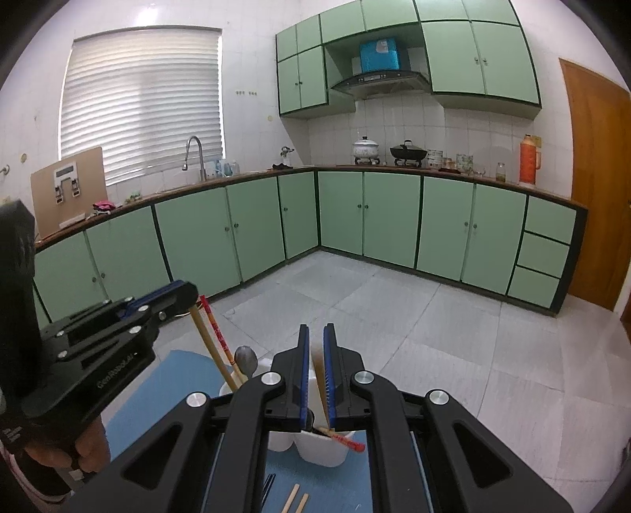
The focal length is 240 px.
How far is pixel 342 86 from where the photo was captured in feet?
5.163

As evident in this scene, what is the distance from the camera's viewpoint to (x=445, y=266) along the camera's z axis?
1.546 m

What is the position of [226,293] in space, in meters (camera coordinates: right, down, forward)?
(-0.649, 0.180, 1.670)

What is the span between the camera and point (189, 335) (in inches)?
48.72

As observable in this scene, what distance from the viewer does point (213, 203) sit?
137.8cm

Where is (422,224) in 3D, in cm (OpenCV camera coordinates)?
(74.9, -30.6, 156.2)

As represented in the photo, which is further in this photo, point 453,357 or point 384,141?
point 384,141

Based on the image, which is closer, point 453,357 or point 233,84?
point 453,357

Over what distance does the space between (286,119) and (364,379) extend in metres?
2.714

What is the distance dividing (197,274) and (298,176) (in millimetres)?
1102

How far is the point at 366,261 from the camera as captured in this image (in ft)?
6.709

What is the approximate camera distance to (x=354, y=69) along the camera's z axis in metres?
1.811

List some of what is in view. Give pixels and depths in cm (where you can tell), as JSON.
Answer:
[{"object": "wooden chopstick", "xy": [322, 379]}, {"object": "spoon", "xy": [247, 359], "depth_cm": 26.6}, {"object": "red-tipped chopstick", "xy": [218, 335]}, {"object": "mat", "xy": [158, 395], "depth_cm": 33.6}, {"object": "holder", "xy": [323, 450], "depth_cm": 20.5}, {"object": "grey tiled floor", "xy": [394, 316], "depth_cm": 133.6}]

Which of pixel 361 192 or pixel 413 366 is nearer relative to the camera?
pixel 413 366

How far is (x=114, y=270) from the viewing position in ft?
3.267

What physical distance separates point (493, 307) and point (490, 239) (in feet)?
1.464

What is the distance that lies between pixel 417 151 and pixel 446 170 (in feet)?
1.036

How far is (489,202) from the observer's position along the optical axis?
1.176 meters
